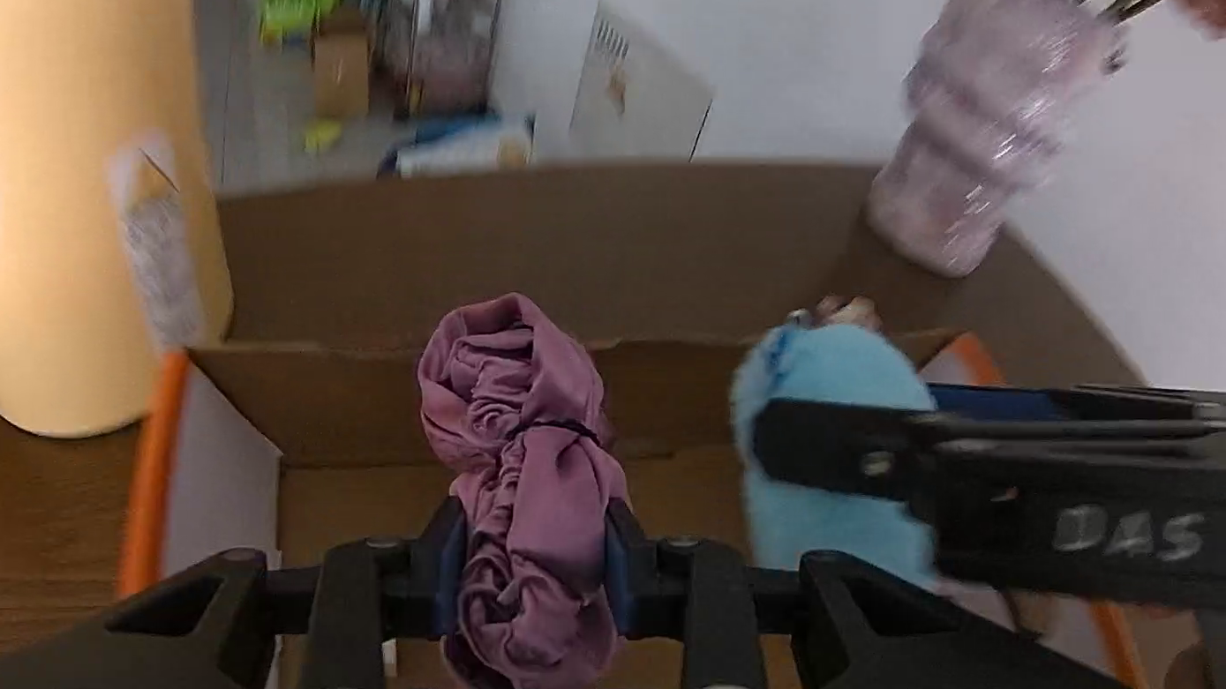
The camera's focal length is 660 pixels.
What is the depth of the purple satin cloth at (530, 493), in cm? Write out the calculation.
Physical size ≈ 3.6 cm
Edge pixels: (461, 500), (625, 485)
Size in the image = sqrt((625 - 461)^2 + (500 - 485)^2) = 165 px
Distance = focal length * physical size / size in the image = 660 * 3.6 / 165 = 14.4 cm
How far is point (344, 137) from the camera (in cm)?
177.9
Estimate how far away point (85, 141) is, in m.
0.164
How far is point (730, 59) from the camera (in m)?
0.938
